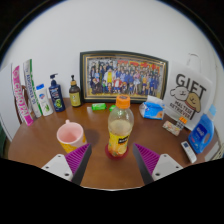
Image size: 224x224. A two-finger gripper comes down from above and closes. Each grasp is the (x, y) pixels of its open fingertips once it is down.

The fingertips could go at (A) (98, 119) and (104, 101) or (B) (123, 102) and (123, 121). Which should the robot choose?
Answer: B

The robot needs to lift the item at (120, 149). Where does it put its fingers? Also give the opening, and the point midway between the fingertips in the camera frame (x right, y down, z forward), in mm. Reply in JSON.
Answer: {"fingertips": [[103, 109], [140, 112]], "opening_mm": 85, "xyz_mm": [21, -1, 194]}

